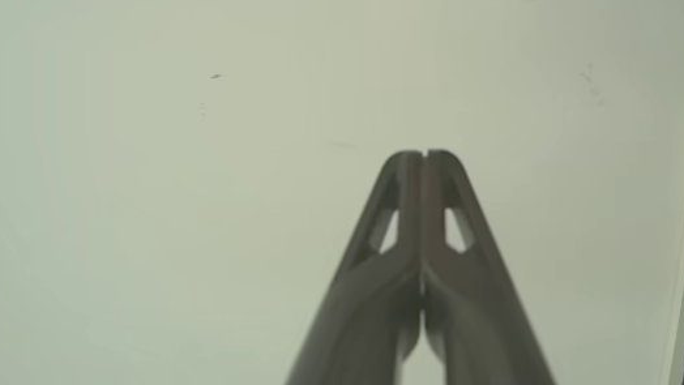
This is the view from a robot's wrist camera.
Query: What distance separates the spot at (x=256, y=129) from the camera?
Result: Estimated at 0.673 meters.
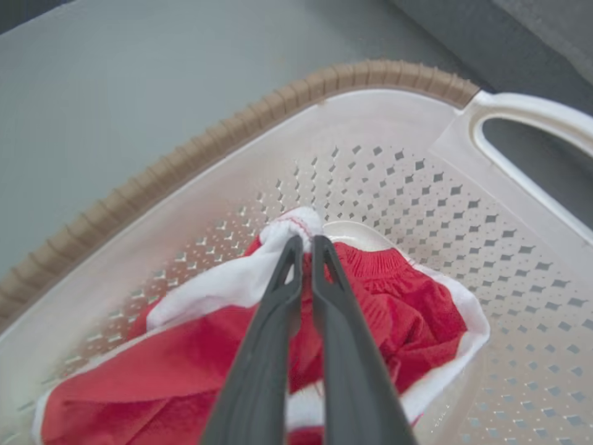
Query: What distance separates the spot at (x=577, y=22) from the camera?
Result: Estimated at 0.182 meters.
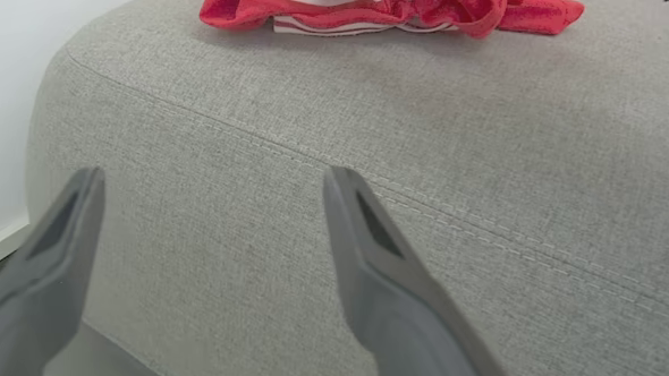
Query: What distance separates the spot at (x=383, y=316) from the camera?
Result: Estimated at 0.091 meters.
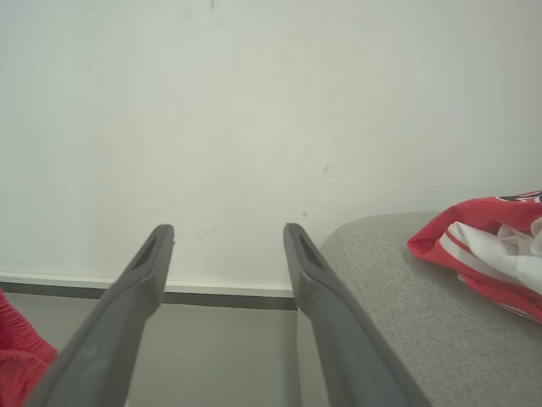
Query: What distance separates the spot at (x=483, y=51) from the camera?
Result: Estimated at 0.411 meters.
